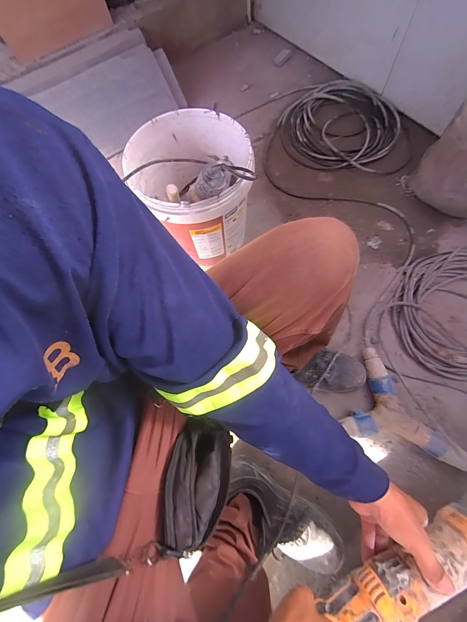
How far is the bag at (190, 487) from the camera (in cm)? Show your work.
Edges: (209, 419), (179, 558)
Real size ~ 18.0 cm
Size in pixels = sqrt((209 - 179)**2 + (558 - 419)**2) = 142 px
Focal length ~ 270 px
Distance from the camera = focal length * real size / size in pixels = 270 * 18.0 / 142 = 34.2 cm
